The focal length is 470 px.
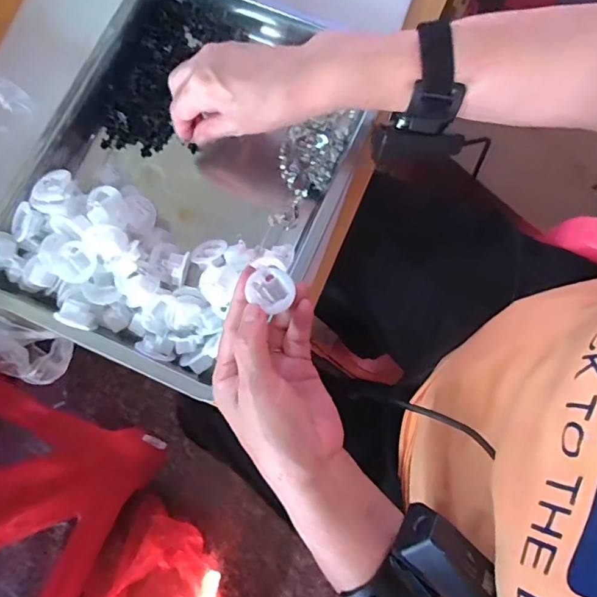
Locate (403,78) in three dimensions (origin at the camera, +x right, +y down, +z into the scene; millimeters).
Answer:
(78, -162, 343)

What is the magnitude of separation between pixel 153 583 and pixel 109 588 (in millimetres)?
97

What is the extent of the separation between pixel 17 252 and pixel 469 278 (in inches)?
18.10

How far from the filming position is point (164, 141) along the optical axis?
0.473 meters

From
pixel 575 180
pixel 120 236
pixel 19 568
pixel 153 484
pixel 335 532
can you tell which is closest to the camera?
pixel 335 532

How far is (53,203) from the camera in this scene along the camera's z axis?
40.9cm

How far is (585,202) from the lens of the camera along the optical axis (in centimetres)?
71.2

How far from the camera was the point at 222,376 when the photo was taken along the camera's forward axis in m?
0.332

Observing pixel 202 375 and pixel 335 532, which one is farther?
pixel 202 375

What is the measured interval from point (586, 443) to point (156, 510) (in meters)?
0.881

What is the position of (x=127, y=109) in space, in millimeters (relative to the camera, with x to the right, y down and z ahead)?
(-171, -190, 469)

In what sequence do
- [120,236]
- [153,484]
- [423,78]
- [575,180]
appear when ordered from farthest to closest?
[153,484], [575,180], [120,236], [423,78]

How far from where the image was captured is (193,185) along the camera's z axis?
480 millimetres

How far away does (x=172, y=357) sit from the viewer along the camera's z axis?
41.2 centimetres

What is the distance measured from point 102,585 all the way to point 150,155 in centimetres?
81.5

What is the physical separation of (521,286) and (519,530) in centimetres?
31.2

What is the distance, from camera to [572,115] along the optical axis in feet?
1.154

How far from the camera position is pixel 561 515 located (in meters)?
0.239

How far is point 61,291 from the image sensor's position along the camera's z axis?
415mm

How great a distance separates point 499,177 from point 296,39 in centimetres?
42.4

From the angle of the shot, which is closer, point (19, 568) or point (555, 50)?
point (555, 50)

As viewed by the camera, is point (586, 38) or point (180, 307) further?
point (180, 307)

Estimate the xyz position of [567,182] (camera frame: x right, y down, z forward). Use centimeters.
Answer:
(41.0, -17.9, 71.0)
